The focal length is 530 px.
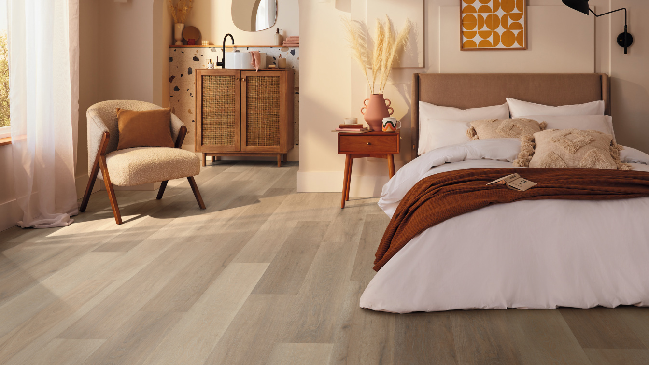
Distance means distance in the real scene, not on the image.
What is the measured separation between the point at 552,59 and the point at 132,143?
338 cm

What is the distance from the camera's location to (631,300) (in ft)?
6.93

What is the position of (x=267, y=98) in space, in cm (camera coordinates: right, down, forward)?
(-65, -95, 597)

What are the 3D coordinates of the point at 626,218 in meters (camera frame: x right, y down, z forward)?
(1.25, 0.15, 2.19)

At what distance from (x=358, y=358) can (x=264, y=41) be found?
5.21m

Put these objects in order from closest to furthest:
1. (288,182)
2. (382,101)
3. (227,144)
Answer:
(382,101), (288,182), (227,144)

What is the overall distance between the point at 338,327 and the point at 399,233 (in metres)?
0.58

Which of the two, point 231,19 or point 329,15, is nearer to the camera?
point 329,15

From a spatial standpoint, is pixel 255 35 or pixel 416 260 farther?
pixel 255 35

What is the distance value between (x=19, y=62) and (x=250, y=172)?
2.71 m

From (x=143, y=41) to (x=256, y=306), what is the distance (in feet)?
11.1

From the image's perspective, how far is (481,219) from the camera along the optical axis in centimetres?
220

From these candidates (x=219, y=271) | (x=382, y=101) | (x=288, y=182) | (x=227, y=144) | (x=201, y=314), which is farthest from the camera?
(x=227, y=144)

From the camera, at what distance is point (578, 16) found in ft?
13.8

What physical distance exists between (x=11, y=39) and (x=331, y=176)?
2.57 m

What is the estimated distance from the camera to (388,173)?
4.42 meters

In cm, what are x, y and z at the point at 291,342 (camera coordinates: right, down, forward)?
(-12, 57, 187)

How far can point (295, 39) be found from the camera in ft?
20.2

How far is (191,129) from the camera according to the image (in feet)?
21.2

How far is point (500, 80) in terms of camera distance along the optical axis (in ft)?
13.7

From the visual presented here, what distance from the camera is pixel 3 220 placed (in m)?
3.46

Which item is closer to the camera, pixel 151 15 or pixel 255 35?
pixel 151 15

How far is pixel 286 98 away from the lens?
19.6 ft
